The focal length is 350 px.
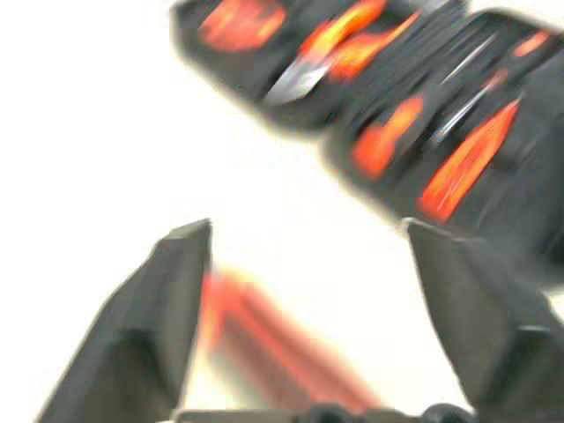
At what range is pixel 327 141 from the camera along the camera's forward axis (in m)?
0.19

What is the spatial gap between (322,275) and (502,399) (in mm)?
101

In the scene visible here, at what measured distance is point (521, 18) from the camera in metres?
0.28

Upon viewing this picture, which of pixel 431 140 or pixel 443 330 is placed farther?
pixel 431 140

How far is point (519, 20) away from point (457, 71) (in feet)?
0.33

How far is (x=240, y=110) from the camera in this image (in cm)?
21.6

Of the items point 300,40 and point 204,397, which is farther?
point 300,40

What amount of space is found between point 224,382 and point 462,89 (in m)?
0.23

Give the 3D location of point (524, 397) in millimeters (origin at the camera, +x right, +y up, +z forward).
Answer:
(44, -34, 62)

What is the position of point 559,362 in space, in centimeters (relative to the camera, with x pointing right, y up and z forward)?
(4.6, -2.5, 5.7)

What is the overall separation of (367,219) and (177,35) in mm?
177

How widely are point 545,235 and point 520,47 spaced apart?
170 millimetres

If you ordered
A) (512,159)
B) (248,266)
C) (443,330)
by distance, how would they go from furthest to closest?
(512,159), (248,266), (443,330)

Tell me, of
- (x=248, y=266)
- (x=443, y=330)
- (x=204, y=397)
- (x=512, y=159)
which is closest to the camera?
(x=443, y=330)

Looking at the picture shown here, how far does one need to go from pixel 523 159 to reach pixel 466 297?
0.18 meters

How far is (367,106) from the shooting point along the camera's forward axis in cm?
20.1

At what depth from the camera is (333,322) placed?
152mm

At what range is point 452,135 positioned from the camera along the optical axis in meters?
0.20

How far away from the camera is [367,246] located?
0.573 feet

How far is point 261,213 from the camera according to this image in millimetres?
178

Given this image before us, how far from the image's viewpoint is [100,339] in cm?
6.1

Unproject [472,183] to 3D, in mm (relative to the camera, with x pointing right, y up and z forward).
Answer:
(102, 15, 184)
